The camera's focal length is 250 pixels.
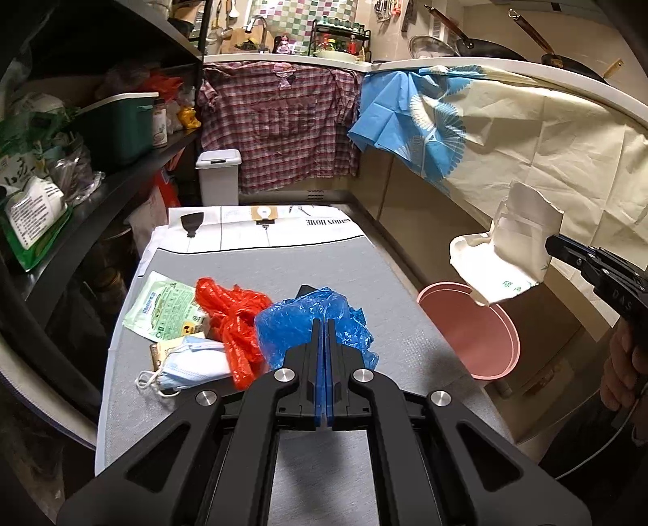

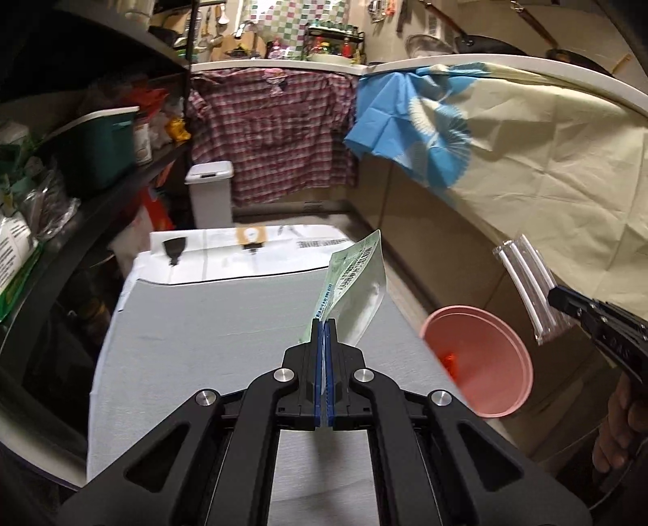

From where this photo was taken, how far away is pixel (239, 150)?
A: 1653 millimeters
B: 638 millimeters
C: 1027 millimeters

C

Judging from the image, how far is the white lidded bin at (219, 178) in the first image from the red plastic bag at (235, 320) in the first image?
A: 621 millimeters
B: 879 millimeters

B

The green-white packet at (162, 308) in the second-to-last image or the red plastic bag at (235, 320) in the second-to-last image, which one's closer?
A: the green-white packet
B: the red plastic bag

B

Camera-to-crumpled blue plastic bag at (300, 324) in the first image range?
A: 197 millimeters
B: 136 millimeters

B

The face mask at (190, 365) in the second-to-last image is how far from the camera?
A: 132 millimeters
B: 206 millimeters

B

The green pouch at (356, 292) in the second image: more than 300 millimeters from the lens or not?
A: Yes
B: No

B

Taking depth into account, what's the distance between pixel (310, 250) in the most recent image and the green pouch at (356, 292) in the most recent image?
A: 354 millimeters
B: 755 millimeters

A

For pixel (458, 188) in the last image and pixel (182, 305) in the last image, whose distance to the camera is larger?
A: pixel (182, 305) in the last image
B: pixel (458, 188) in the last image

B

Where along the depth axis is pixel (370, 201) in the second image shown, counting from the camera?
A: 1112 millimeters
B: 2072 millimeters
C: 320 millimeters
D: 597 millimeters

A

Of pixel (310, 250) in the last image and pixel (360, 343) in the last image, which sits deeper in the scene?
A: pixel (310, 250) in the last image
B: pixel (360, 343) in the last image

A

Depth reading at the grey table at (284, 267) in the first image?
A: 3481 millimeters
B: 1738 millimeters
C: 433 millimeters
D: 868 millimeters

C

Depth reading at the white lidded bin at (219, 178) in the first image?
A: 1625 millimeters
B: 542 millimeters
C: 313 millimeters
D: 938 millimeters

D

